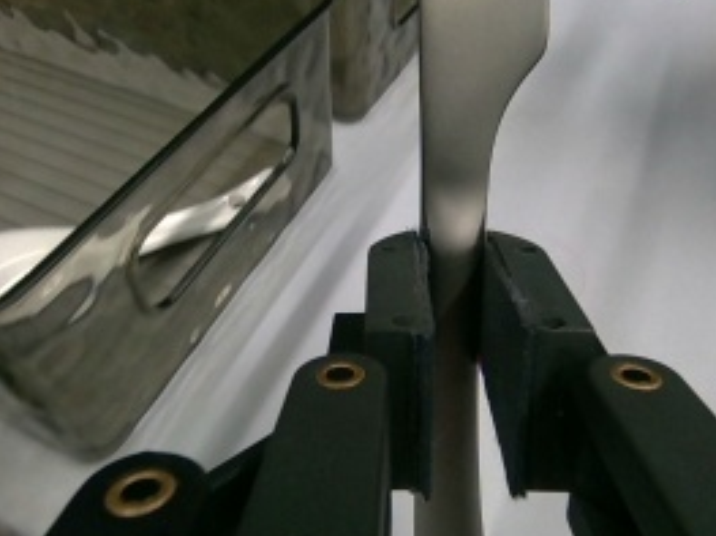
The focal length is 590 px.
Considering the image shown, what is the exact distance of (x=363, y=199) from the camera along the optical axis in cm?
24.9

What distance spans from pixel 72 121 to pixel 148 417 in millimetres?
158

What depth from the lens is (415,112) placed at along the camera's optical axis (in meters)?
0.287

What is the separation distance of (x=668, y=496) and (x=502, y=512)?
130mm

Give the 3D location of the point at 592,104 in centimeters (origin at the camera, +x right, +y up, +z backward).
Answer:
(12.1, 8.4, -29.2)

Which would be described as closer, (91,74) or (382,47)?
(382,47)

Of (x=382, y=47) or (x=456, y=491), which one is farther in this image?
(x=382, y=47)

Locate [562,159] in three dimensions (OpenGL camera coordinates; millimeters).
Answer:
(95, 50, -265)

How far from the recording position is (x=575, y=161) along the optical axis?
0.868ft

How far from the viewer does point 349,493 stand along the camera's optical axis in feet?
0.173

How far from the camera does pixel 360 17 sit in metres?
0.241

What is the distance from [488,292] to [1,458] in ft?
0.523

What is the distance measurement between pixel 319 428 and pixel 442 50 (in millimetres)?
57

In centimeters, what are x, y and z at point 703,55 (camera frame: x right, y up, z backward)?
(20.1, 12.3, -32.3)

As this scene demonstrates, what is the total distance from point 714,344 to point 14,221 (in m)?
0.268

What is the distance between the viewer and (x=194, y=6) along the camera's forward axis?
0.779ft

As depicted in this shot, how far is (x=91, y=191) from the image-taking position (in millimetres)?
249

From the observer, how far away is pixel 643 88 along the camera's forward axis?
302 millimetres

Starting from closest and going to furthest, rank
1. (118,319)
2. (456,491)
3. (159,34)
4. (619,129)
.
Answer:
1. (456,491)
2. (118,319)
3. (159,34)
4. (619,129)

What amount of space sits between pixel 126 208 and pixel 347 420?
0.327 feet

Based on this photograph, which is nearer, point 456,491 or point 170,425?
point 456,491

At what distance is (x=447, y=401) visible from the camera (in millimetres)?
97

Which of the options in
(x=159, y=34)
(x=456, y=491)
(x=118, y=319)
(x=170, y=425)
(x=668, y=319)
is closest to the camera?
(x=456, y=491)
